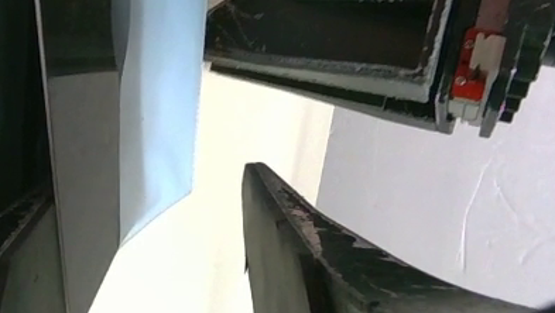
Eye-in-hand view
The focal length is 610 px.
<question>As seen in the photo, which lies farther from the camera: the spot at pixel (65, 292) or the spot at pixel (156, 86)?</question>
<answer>The spot at pixel (156, 86) is more distant.</answer>
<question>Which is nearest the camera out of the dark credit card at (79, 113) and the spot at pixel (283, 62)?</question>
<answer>The dark credit card at (79, 113) is closest.</answer>
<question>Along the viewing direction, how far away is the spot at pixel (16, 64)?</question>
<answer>Around 0.103 m.</answer>
